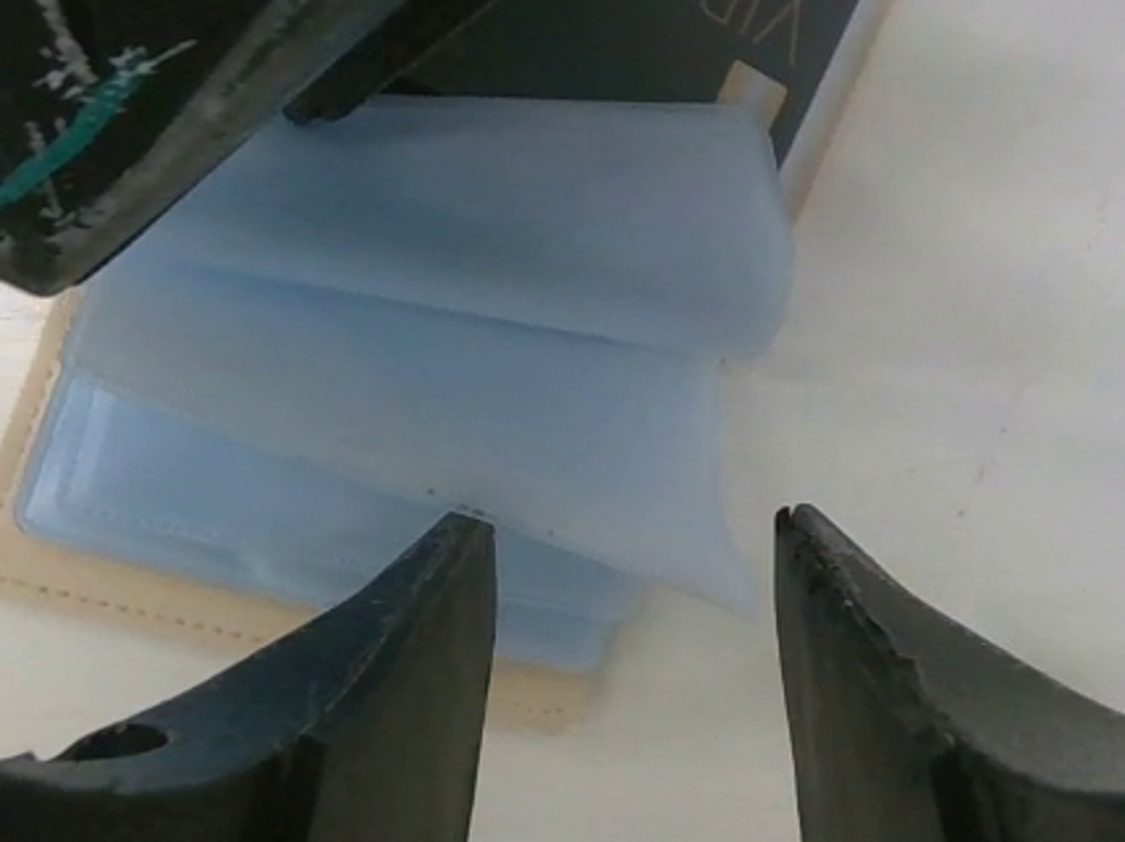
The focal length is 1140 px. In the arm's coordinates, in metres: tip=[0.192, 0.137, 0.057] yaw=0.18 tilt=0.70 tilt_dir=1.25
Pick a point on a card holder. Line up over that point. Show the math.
Card holder: pixel (22, 554)
Spot straight below the gripper: (532, 426)
Gap right in the picture: about -0.079 m
Gap up in the picture: about -0.014 m
Picture right, in the arm's axes = (cos(yaw), sin(yaw)) = (cos(0.18), sin(0.18)) = (0.984, 0.179)
Picture up, in the arm's axes = (-sin(yaw), cos(yaw)) = (-0.179, 0.984)
Move = gap right * picture right + gap up * picture up = -0.079 * (0.984, 0.179) + (-0.014) * (-0.179, 0.984) = (-0.075, -0.028) m
Target = tip + move = (0.192, 0.137) + (-0.075, -0.028) = (0.117, 0.109) m
Distance to move = sqrt((-0.075)^2 + (-0.028)^2) = 0.080 m
Lined up before moving (within 0.02 m)? 0.080 >= 0.02, so no
